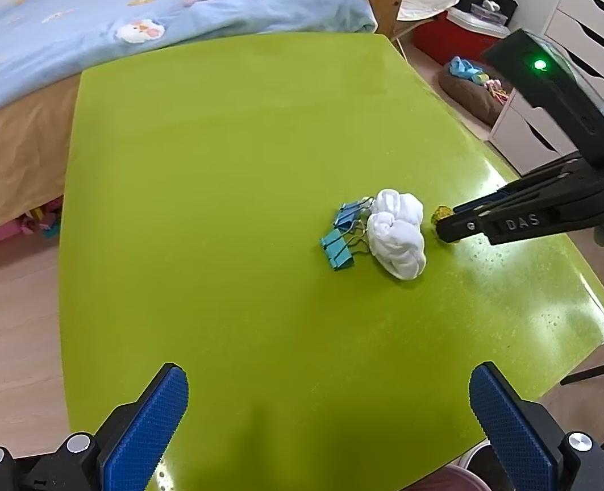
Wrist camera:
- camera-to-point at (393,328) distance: 211 millimeters
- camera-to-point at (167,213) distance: 251 millimeters
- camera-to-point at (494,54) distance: 132 millimeters
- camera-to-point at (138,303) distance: 205 millimeters
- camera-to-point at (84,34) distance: 416 millimeters
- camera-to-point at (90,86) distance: 374 millimeters
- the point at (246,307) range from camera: 211 millimeters
